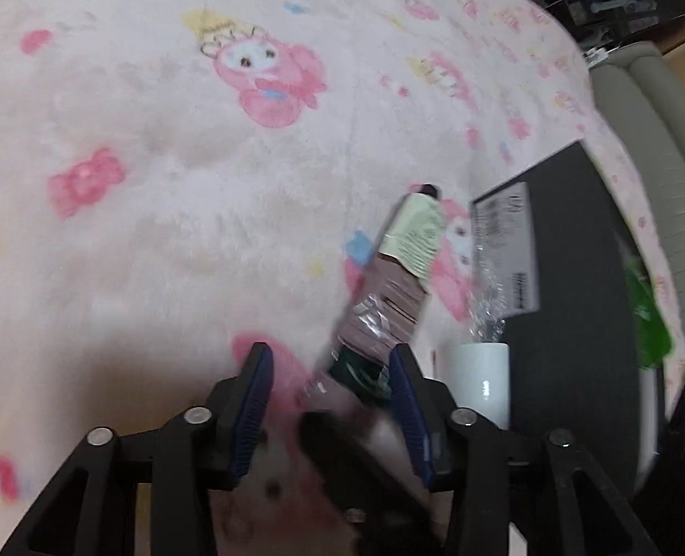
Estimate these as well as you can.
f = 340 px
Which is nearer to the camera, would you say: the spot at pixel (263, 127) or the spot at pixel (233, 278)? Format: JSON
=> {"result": "spot at pixel (233, 278)"}
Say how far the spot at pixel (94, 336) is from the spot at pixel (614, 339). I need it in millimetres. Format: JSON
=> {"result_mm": 228}
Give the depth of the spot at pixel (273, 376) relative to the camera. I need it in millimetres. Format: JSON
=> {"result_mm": 119}
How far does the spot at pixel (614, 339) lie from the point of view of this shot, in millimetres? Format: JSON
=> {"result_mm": 134}
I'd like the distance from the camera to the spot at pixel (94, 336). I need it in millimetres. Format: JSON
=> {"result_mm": 86}
